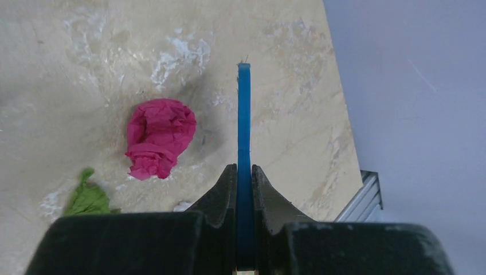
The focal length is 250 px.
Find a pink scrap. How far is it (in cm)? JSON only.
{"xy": [161, 128], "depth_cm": 20.1}
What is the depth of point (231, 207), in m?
0.087
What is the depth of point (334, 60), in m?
0.374
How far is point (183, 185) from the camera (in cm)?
25.0
